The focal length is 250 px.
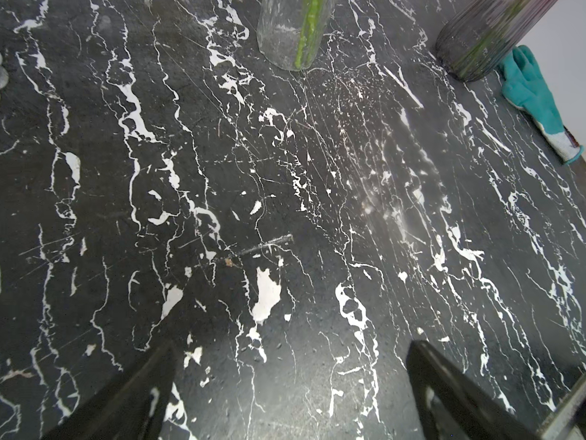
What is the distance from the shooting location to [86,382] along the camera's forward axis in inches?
6.42

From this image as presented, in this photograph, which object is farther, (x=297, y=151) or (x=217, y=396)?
(x=297, y=151)

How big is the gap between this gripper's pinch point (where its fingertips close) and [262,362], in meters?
0.12

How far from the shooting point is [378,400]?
216mm

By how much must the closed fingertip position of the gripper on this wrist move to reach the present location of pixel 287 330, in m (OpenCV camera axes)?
(-0.005, 0.039, 0.114)

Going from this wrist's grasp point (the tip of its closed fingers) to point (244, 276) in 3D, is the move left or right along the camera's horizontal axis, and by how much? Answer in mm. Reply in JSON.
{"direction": "left", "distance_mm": 42}

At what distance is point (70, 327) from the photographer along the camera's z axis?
0.17m

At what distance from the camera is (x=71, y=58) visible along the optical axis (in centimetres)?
22.0

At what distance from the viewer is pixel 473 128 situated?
37.4cm

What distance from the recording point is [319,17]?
0.25 meters

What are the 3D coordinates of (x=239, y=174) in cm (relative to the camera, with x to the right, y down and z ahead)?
(-5.2, -4.1, 23.7)

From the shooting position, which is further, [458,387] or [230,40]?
[230,40]

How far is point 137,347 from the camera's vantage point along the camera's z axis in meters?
0.18

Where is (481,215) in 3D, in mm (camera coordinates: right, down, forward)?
(247, -7, 323)

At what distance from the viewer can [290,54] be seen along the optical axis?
0.917 feet

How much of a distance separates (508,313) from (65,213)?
17.65 inches

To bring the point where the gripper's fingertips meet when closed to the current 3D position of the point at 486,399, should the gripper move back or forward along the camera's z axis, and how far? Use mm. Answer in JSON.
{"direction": "back", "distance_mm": 28}

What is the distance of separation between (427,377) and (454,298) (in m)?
0.22

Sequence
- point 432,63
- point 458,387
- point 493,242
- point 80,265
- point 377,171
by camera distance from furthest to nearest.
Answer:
point 432,63 → point 493,242 → point 377,171 → point 80,265 → point 458,387

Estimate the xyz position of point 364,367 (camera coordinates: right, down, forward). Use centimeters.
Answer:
(6.4, 12.2, 22.1)

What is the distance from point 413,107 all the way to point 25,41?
427 millimetres

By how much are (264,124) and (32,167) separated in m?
0.19

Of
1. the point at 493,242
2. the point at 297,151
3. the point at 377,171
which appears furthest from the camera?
the point at 493,242

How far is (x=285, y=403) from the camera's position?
0.637ft

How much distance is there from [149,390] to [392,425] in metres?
0.22

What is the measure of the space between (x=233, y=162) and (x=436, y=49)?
407 mm
